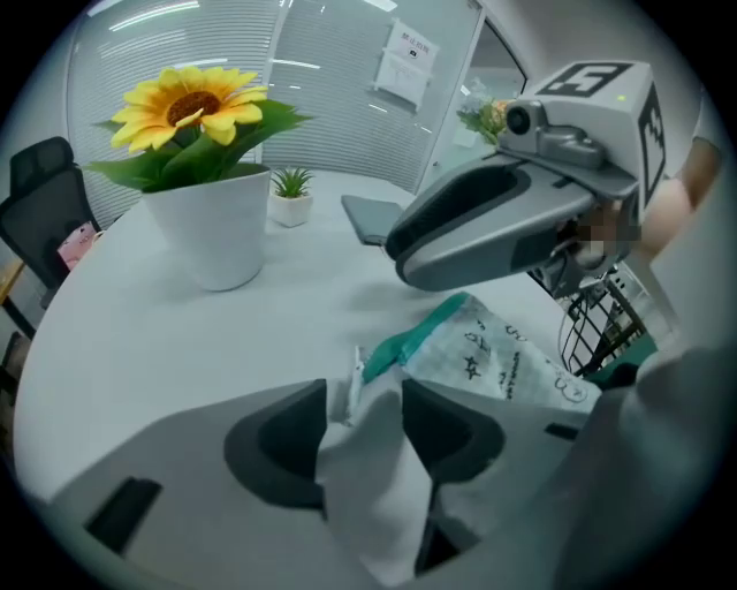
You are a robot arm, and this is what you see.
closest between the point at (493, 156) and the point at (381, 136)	the point at (493, 156)
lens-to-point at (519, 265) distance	6.4 centimeters
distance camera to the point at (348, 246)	24.0 centimeters
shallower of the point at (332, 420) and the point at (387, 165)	the point at (332, 420)
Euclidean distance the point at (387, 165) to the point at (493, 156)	118.8 centimeters
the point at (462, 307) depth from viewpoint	14.6 centimeters
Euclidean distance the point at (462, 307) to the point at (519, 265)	8.8 centimeters
